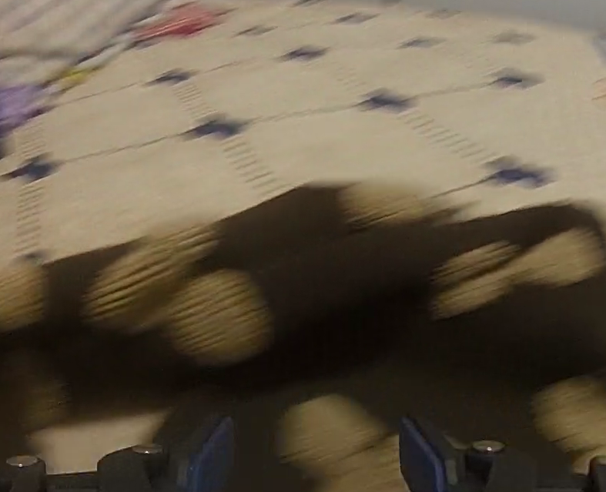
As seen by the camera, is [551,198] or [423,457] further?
[551,198]

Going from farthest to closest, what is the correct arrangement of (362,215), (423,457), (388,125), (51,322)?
1. (388,125)
2. (362,215)
3. (51,322)
4. (423,457)

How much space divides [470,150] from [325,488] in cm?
40.3

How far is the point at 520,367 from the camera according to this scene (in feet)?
0.82

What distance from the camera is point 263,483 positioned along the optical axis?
8.96 inches

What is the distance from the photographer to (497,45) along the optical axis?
0.88 m

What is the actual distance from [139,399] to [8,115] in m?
0.55

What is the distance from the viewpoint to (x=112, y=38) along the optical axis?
0.89 m

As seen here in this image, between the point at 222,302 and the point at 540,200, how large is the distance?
0.32m

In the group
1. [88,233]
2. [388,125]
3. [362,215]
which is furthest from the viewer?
[388,125]

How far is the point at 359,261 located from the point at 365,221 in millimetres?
18

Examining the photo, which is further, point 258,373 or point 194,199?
point 194,199

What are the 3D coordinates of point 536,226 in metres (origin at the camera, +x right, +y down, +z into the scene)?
(0.113, -0.011, 0.264)

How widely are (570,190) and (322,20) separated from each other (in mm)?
705

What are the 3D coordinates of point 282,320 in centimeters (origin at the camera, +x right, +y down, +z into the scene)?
(-0.9, 3.2, 24.8)

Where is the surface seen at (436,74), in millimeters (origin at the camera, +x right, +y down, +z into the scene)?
(179, -234, 739)

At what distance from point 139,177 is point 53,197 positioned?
0.08 m

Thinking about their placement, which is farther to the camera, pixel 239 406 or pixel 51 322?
pixel 239 406

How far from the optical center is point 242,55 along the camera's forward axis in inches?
32.83

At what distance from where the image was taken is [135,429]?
0.26 meters

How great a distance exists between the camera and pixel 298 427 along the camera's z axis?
0.820ft

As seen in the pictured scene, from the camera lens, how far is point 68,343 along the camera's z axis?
0.23 m

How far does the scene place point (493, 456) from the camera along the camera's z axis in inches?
3.68
